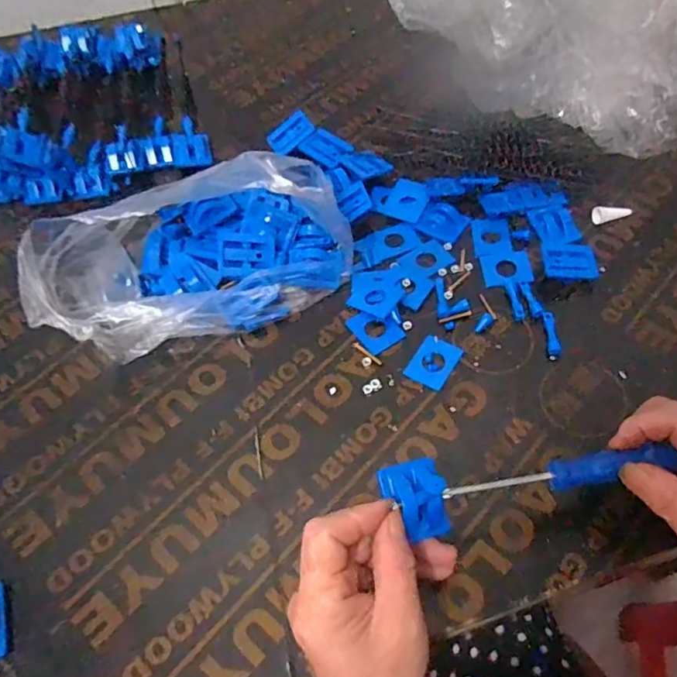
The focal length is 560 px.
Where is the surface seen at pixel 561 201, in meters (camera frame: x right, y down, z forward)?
(0.205, -0.125, 0.498)

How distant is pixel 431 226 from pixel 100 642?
0.39m

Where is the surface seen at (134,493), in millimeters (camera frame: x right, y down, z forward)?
(-139, 110, 407)

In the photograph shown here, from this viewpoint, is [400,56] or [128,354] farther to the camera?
[400,56]

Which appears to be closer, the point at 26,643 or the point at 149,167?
the point at 26,643

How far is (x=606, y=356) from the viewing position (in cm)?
40.9

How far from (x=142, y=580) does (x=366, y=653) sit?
179 millimetres

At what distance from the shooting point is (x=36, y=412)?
45.8 cm

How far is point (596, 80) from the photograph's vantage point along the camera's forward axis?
0.49 meters

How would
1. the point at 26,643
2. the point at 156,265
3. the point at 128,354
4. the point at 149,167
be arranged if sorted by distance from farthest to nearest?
the point at 149,167 > the point at 156,265 > the point at 128,354 > the point at 26,643

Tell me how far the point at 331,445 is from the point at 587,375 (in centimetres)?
20.0

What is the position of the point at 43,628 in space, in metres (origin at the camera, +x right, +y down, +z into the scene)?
(-0.179, 0.180, 0.363)

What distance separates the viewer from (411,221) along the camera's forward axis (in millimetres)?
510

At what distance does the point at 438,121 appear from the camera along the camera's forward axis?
1.851ft

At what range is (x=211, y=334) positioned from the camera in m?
0.47

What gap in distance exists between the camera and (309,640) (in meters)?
0.26

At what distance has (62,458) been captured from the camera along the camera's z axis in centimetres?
43.1

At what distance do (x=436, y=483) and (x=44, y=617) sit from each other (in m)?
0.26

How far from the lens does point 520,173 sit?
511mm

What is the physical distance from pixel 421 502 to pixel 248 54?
59.1 centimetres

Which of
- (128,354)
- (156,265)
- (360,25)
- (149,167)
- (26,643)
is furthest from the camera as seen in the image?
(360,25)

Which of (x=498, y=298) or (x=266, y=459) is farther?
(x=498, y=298)

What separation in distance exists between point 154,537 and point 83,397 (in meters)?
0.13
